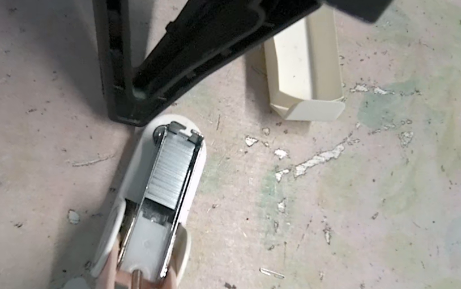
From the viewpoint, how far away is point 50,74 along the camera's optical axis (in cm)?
14.2

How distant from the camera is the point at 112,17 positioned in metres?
0.106

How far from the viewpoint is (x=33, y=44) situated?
142mm

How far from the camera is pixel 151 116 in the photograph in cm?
14.2

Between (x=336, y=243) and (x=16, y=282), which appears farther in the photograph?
(x=336, y=243)

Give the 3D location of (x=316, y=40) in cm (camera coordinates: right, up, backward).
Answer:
(4.1, 4.6, -20.2)

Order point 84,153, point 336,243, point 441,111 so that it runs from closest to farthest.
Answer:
point 84,153, point 336,243, point 441,111

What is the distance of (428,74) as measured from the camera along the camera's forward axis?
9.29 inches

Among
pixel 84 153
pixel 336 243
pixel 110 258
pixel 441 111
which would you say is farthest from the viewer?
pixel 441 111

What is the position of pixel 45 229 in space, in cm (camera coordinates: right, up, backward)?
(-6.7, -2.8, -12.8)

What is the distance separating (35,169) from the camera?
132mm

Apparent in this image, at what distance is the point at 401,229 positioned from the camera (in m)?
0.201

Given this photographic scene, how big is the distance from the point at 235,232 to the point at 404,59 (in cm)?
13.9

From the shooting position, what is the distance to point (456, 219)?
220 millimetres

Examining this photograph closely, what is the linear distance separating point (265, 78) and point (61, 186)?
10.2cm

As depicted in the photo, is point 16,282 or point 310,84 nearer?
point 16,282

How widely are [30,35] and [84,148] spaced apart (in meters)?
0.045

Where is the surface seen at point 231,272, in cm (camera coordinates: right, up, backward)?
(0.0, -5.0, -15.5)

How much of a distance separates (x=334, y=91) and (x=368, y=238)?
0.068 meters

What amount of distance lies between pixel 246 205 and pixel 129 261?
0.194ft

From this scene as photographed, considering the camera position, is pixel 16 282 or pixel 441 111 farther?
pixel 441 111

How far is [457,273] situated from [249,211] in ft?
0.413

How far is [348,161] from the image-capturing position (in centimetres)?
19.6
